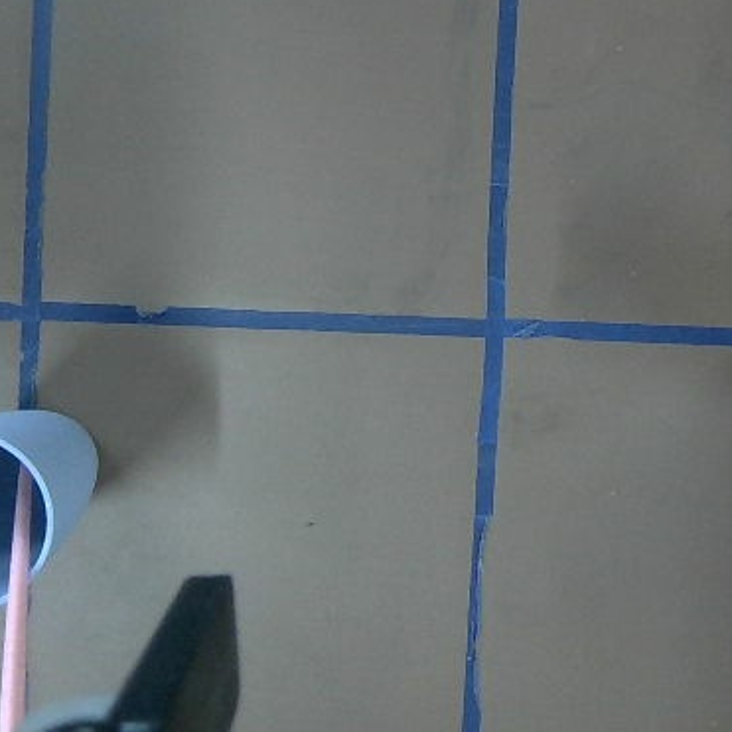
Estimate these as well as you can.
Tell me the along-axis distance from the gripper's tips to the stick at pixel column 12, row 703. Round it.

9 in.

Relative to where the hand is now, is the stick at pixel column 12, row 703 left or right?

Left.

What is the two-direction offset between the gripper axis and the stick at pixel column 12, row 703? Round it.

8 in to the left / 6 in down.

